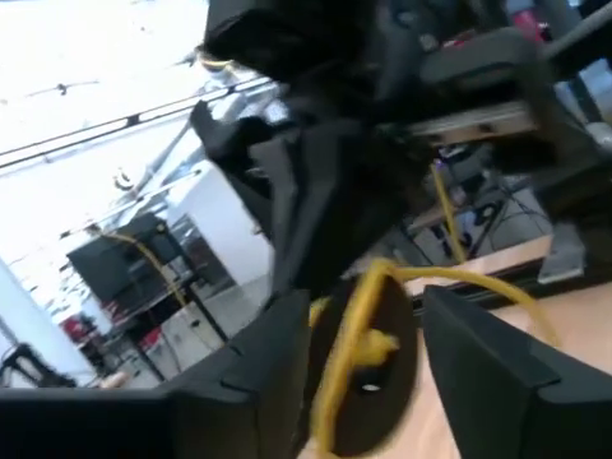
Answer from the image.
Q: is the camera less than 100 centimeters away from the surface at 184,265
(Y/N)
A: N.
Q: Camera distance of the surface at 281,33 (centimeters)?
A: Its depth is about 16.7 centimeters.
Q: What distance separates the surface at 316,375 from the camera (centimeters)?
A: 13.2 centimeters.
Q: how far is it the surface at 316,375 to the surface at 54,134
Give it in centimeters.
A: Close to 429.5 centimeters.
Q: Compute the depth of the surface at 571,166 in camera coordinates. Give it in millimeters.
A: I'd say 404 millimeters.
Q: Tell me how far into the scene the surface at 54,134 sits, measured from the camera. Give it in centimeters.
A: Its depth is about 372.6 centimeters.
